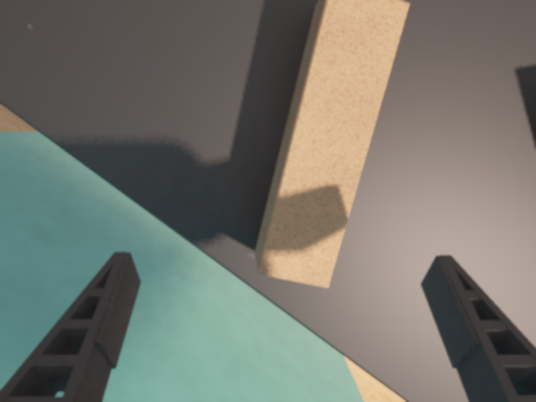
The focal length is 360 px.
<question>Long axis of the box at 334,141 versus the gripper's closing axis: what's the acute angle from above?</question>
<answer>77 degrees</answer>
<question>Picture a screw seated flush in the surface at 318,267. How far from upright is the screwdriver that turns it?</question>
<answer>0 degrees</answer>
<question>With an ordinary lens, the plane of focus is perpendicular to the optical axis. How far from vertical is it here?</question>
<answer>78 degrees</answer>
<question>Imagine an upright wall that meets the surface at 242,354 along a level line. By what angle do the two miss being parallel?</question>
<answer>0 degrees</answer>
